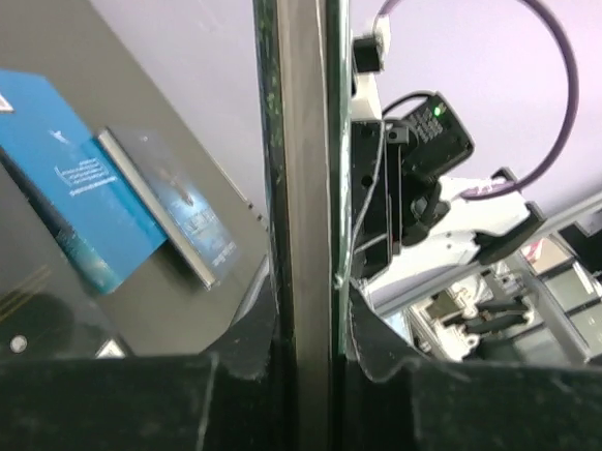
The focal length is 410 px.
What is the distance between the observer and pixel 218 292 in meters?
0.545

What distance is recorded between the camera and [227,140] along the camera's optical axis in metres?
0.827

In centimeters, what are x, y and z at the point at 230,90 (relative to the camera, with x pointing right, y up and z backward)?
(-13.7, 26.2, -79.0)

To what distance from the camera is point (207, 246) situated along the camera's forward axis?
0.513 m

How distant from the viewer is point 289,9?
2.58 inches

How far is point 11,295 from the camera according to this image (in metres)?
0.262

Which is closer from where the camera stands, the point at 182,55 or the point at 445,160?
the point at 445,160

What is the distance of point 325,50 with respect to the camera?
0.067m

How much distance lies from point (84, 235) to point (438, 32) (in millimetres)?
653

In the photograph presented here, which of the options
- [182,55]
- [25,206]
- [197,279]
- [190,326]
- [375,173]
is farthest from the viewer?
[182,55]

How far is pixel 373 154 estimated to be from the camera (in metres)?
0.256

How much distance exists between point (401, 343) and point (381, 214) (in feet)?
0.635

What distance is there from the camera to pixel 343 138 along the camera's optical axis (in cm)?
7.2

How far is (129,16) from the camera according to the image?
2.484ft

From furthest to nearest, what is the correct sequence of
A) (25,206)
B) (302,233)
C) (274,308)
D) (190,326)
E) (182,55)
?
(182,55), (190,326), (25,206), (274,308), (302,233)

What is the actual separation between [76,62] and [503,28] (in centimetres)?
67.6

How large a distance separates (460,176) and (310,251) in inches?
30.85

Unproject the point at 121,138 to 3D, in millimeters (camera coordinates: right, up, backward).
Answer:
(-207, 101, -471)

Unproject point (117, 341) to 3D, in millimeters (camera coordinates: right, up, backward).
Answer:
(-154, -98, -340)

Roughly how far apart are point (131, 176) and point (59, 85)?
154 mm

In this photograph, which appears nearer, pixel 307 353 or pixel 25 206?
pixel 307 353

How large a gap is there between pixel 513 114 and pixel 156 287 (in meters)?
0.680

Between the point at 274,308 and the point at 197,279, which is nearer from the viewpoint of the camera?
the point at 274,308
